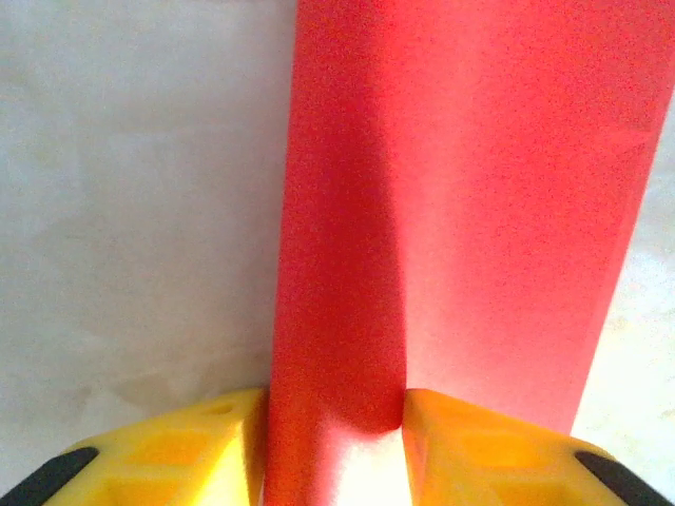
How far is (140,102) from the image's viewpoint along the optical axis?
6.8 cm

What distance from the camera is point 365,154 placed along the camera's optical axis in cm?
7.7

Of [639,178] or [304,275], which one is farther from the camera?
[639,178]

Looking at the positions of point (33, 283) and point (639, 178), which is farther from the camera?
point (639, 178)

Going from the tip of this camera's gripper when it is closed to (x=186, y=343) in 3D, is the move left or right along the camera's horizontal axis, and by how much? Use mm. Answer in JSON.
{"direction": "left", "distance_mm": 30}

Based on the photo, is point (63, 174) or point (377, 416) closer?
point (63, 174)

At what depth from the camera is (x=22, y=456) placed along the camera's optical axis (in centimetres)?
8.1

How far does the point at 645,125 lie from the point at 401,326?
0.242 ft

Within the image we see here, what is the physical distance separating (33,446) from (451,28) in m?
0.114

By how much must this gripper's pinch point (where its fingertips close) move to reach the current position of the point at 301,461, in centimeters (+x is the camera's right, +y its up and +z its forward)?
(-0.7, -0.9, -0.6)

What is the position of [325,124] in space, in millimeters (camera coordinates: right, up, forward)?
(-1, 23, 73)

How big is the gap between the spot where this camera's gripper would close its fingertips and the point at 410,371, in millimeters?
19

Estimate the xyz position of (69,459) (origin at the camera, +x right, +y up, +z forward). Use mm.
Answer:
(-39, -30, 61)

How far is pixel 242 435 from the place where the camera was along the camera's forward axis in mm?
71

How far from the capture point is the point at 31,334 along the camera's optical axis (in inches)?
2.93

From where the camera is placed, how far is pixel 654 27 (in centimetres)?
8.8

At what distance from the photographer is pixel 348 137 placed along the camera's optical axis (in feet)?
0.247

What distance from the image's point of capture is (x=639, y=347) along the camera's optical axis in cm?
11.9

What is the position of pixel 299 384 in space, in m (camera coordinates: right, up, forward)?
(-0.006, -0.026, 0.084)

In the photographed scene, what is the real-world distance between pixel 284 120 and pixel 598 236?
0.267ft

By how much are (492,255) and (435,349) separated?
2.5cm

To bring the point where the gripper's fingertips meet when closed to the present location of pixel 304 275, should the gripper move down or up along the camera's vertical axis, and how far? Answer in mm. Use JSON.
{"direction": "up", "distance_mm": 31}

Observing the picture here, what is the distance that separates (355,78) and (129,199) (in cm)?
4.5

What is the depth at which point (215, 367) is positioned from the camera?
0.086 metres

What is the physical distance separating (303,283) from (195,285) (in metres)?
0.021
